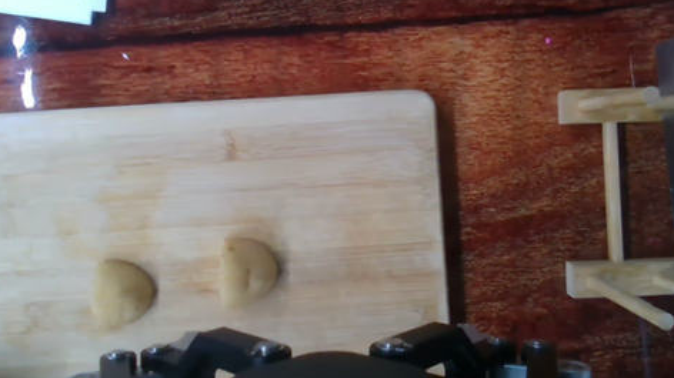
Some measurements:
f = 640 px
[request] Is the width of the small potato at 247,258 too great for fingers that open to 1.9 cm?
[reply] Yes
[request] For the cutting board at 50,190 to end up at the small potato, does it shift right or left?
[reply] Right
[request] If someone slid the cutting board at 50,190 over to the small potato, would it travel up or down in the frame?
[reply] Down
